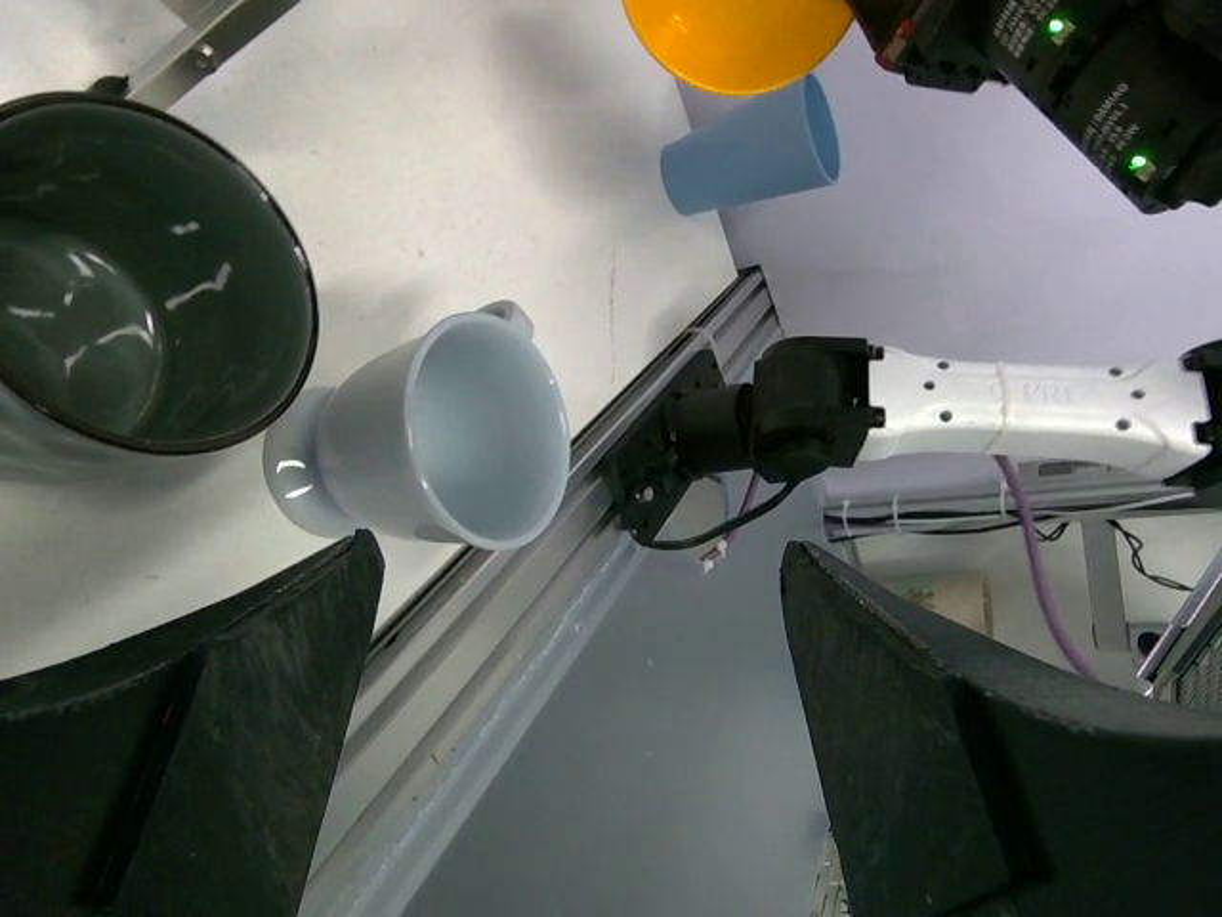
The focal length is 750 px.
> Is the list [the dark mug, the blue cup] already sorted by image x from smallest to largest, with x growing rightward?
yes
> If two balls were rolled at equal speed straight from the camera, one to the blue cup and one to the dark mug, which object would be hit later, the blue cup or the dark mug?
the blue cup
> Numbering them 1 and 2 from the right in this photo, which gets number 1, the blue cup or the dark mug?
the blue cup
